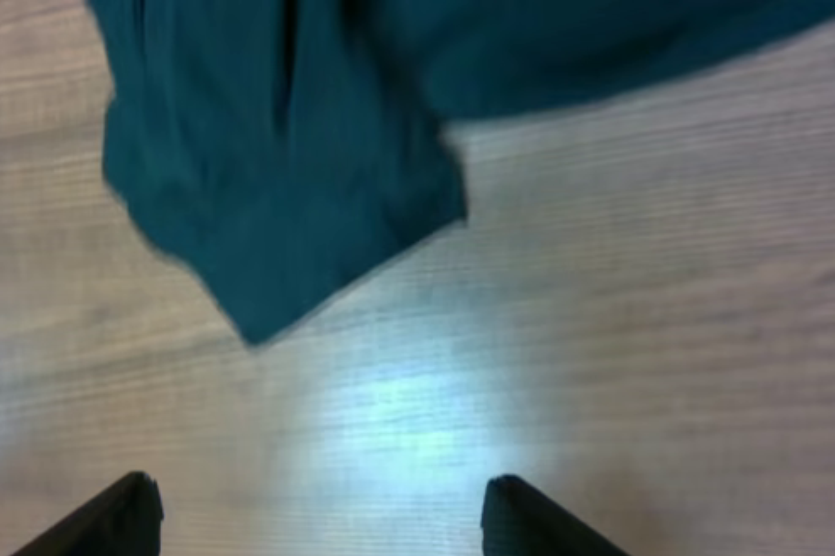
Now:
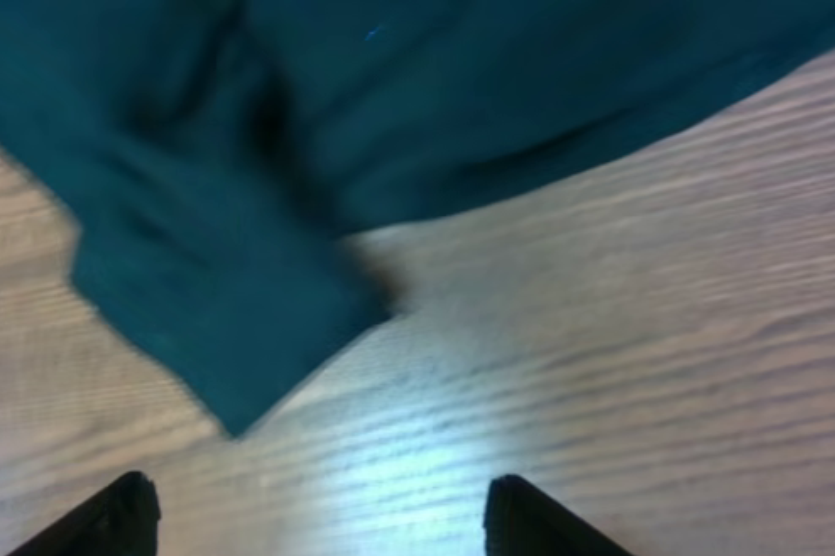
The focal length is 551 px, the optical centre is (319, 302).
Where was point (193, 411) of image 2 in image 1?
[206, 307]
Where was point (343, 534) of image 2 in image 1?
[345, 450]
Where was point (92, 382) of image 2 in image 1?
[99, 270]
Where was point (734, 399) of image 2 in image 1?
[774, 349]
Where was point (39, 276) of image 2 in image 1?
[51, 149]
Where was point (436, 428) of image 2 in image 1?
[458, 351]
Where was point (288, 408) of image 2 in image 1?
[303, 315]
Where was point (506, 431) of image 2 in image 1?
[529, 361]
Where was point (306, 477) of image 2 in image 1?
[315, 389]
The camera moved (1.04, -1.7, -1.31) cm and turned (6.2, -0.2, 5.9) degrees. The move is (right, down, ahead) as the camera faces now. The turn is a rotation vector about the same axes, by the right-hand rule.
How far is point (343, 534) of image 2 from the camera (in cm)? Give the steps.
In image 1: (345, 450)
Lens distortion: small
With the camera's turn undone = (345, 450) rotated by (-6.2, 0.2, -5.9) degrees = (367, 512)
Shift in x = 367 - 343 = 24 px
Pixels from centre = 367 - 319 = 48 px
Depth = (focal length · move right - pixels from centre · move ahead) / shift = (551 · 1.04 - 48 · (-1.31)) / 24 = (573.04 - (-62.88)) / 24 = 635.92 / 24 = 26.5 cm
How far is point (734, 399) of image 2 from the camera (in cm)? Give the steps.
In image 1: (774, 349)
Lens distortion: small
With the camera's turn undone = (774, 349) rotated by (-6.2, 0.2, -5.9) degrees = (788, 362)
Shift in x = 788 - 734 = 54 px
Pixels from centre = 788 - 319 = 469 px
Depth = (focal length · move right - pixels from centre · move ahead) / shift = (551 · 1.04 - 469 · (-1.31)) / 54 = (573.04 - (-614.39)) / 54 = 1187.43 / 54 = 22.0 cm
